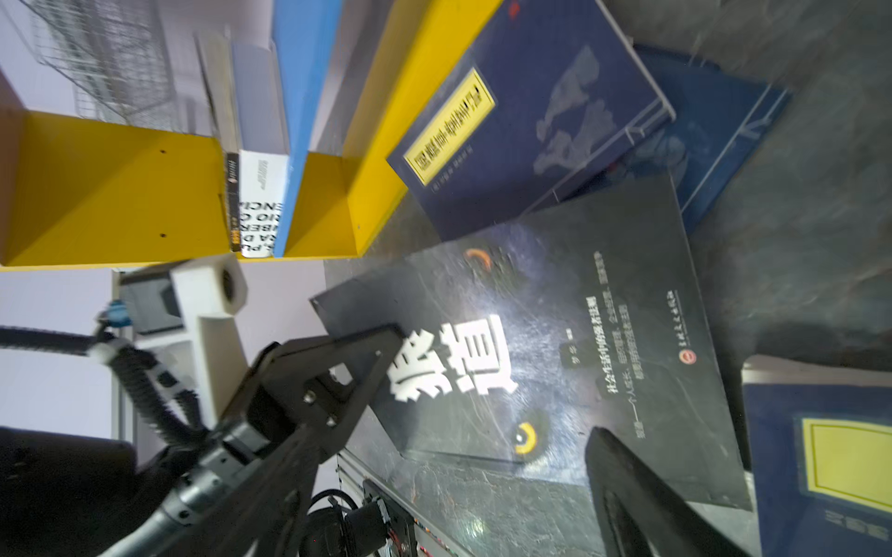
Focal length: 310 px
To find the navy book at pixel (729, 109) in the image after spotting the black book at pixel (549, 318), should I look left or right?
right

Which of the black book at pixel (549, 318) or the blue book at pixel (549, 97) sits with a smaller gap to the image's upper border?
the blue book

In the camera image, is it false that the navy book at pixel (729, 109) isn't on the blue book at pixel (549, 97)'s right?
yes

